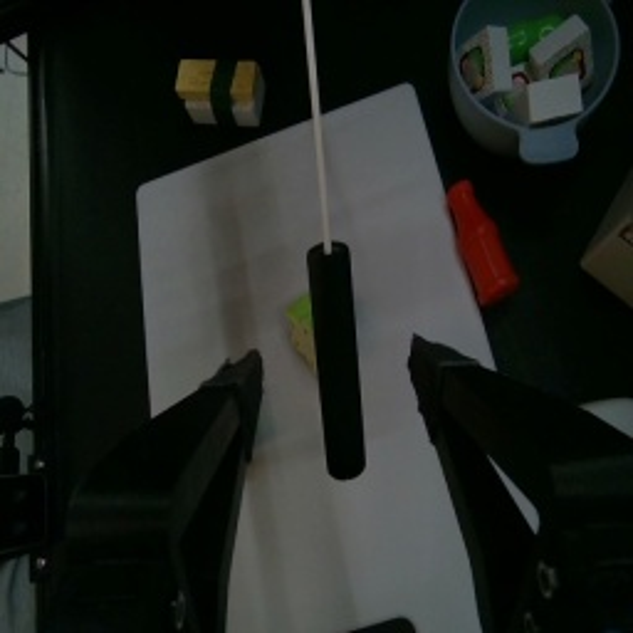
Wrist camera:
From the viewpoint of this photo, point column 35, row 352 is 14.1 inches away.
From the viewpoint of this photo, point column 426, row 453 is 11.6 inches away.
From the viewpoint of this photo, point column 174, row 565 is 2.9 inches away.
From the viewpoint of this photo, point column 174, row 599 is 2.8 inches away.
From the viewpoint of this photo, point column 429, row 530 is 11.0 inches away.
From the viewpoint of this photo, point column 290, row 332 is 13.0 inches away.
